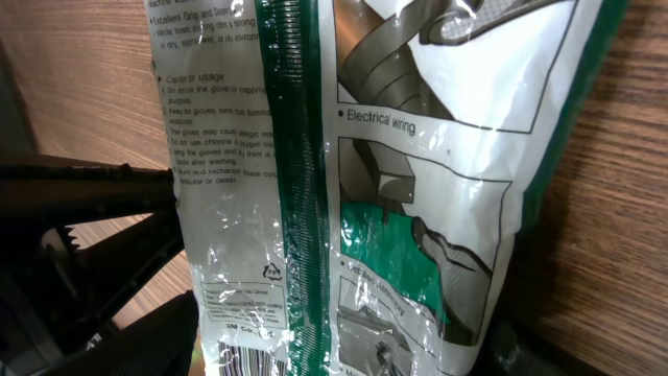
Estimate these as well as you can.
> For a robot that picked up the barcode, which way would it carry it to reach the packet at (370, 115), left or right in the frame?
right
> What vertical direction in the picture is the barcode from the packet, up or down?
down
> So to get the packet to the barcode, are we moving it closer to the camera or farther from the camera?
farther
